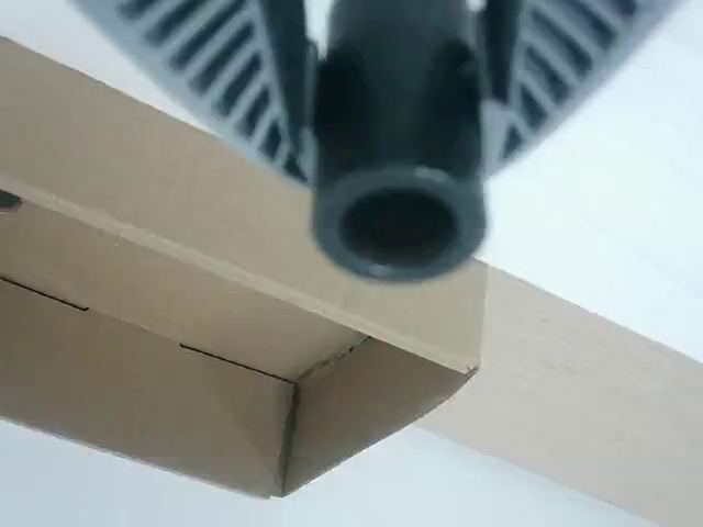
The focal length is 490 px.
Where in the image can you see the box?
(221, 286)

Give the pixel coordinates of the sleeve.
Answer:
(401,220)

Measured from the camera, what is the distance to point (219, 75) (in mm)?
98

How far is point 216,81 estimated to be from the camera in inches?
3.87
